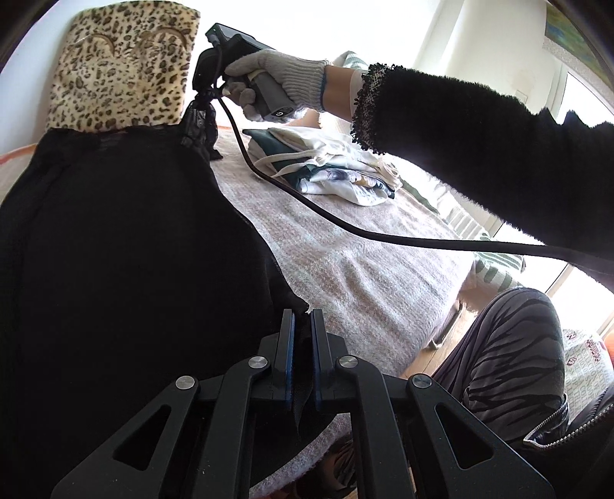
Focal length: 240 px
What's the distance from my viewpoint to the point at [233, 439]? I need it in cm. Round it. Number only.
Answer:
4
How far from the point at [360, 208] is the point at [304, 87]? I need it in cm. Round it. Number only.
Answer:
21
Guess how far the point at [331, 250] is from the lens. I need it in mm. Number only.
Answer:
235
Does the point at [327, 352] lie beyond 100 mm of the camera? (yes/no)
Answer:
No.
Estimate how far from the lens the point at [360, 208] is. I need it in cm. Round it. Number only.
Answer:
37
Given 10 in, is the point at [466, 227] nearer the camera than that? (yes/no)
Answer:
No.
